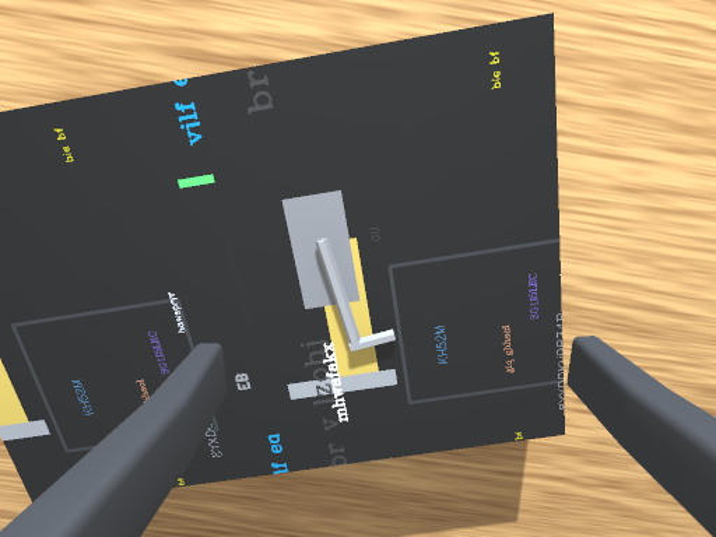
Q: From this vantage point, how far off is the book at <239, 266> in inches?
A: 6.5 inches
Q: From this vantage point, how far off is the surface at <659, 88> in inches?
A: 7.0 inches
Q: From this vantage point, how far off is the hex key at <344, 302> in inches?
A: 6.5 inches
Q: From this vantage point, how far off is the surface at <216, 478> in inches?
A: 7.6 inches
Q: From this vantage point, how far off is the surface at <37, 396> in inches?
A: 7.1 inches
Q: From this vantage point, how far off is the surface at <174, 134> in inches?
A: 5.9 inches
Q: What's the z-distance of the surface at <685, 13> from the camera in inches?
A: 6.7 inches
